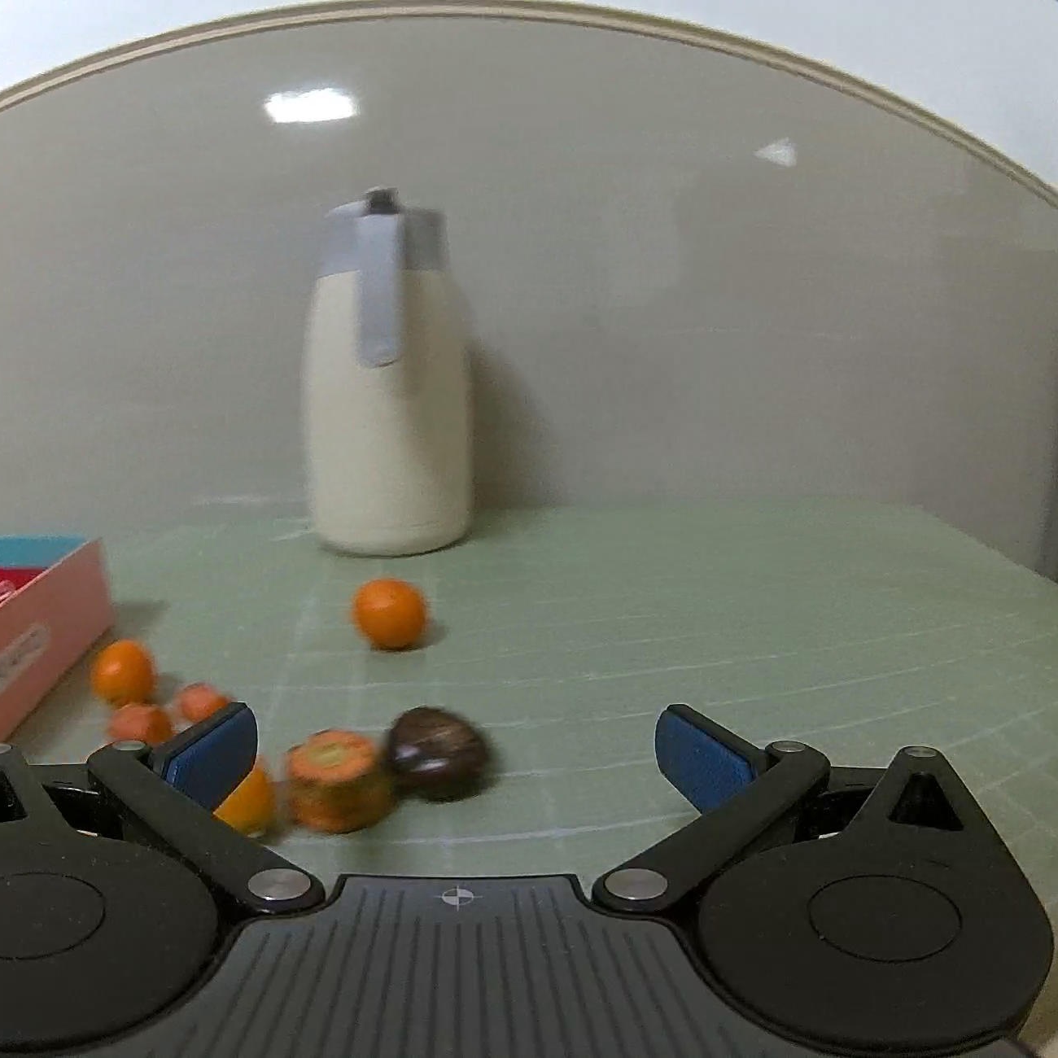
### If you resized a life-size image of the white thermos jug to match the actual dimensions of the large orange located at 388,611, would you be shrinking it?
yes

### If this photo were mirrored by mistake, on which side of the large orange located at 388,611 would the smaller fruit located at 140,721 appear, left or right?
right

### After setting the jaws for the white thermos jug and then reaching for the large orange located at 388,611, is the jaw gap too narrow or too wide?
too wide

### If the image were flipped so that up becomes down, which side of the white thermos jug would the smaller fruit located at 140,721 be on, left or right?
left

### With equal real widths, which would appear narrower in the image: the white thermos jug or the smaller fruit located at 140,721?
the white thermos jug

